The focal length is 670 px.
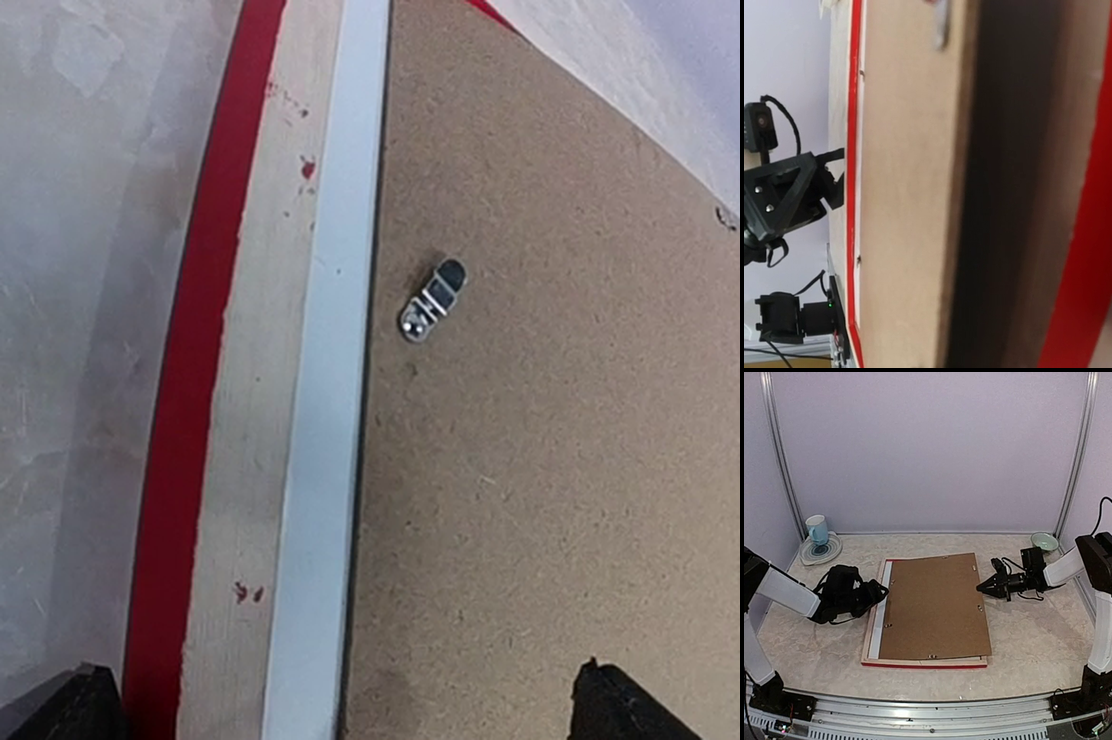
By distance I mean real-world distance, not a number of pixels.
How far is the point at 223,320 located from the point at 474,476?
2.84 inches

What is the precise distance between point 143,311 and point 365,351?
0.153ft

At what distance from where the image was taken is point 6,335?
9.6 centimetres

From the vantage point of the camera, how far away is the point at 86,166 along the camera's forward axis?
0.110m

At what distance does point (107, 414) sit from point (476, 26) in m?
0.172

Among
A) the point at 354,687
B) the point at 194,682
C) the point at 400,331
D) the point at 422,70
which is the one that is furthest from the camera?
the point at 422,70

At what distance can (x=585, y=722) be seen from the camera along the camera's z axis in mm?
89

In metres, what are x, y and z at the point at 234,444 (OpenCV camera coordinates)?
(-0.022, 0.012, 0.108)

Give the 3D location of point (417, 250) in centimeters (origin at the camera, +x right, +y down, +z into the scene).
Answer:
(1.1, -2.8, 15.6)

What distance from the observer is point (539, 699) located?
154 mm

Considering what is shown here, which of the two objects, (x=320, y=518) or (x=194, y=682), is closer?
(x=194, y=682)

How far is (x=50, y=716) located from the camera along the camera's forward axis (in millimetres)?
74

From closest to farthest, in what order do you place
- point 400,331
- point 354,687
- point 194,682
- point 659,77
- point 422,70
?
point 194,682 < point 354,687 < point 400,331 < point 422,70 < point 659,77

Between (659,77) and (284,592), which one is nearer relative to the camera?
(284,592)

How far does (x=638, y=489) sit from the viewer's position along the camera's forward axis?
7.89 inches

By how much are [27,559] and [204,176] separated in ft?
0.255

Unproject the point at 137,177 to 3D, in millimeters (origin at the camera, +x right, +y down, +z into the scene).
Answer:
(-43, -36, 117)

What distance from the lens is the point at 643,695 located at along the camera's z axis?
79 mm

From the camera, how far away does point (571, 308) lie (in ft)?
0.635

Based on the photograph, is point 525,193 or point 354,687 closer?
point 354,687

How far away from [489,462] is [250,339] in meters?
0.070

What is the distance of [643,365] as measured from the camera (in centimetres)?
21.7

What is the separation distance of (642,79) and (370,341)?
31.9 cm
